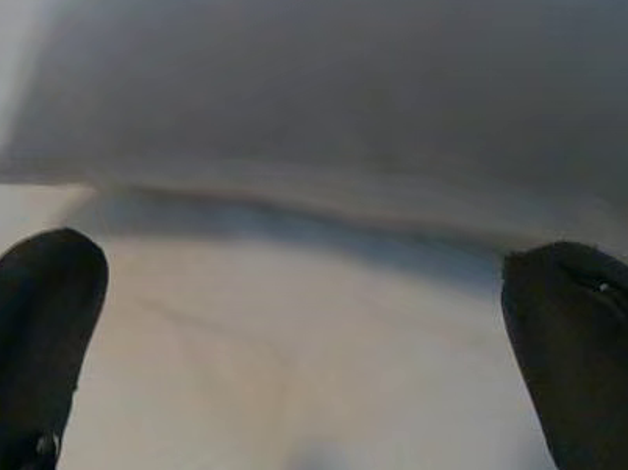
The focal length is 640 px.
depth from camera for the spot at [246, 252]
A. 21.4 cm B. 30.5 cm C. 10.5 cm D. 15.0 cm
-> B.
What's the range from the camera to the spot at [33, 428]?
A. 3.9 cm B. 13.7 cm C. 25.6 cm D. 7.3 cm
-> D.
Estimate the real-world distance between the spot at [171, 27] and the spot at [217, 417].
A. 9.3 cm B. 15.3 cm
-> B.
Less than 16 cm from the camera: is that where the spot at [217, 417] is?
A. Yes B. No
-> B.
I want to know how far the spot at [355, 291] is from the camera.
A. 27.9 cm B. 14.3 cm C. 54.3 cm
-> A.
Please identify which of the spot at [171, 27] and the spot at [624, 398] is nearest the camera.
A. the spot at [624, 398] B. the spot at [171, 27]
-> A.
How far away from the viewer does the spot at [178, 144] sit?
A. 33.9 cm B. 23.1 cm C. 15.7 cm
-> B.
